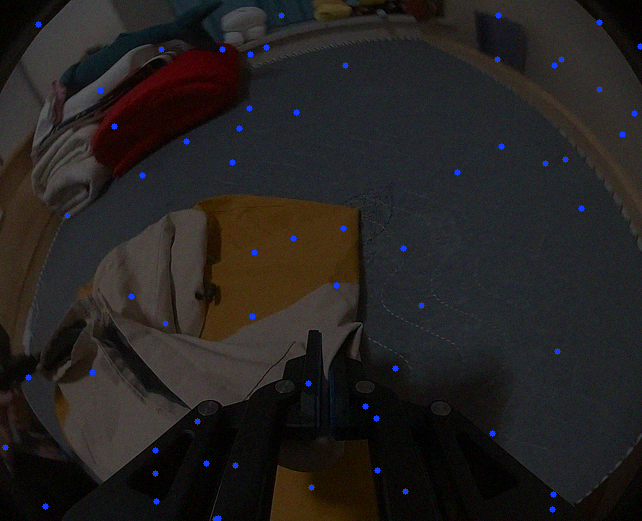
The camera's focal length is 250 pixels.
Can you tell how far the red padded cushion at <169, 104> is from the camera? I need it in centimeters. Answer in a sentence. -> Its depth is about 48.6 cm.
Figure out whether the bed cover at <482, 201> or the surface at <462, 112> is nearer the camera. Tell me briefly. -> Going with the bed cover at <482, 201>.
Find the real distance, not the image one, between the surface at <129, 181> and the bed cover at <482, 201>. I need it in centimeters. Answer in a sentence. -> It comes to 91.8 cm.
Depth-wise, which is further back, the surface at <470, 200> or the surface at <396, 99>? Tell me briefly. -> The surface at <396, 99>, I'd say.
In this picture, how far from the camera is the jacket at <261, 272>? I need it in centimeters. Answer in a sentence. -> It's about 27.0 cm away.
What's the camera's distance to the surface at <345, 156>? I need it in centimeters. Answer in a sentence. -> I'd estimate 36.0 cm.
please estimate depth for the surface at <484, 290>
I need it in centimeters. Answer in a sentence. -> The depth is 22.1 cm.
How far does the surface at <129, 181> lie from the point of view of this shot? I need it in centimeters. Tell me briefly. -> 58.5 cm from the camera.
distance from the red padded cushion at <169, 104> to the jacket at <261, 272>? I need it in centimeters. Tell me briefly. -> Estimated: 64.5 cm.
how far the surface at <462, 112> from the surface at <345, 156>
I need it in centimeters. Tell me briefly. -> Around 28.3 cm.
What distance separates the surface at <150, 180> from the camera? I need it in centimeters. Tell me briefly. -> Close to 52.3 cm.
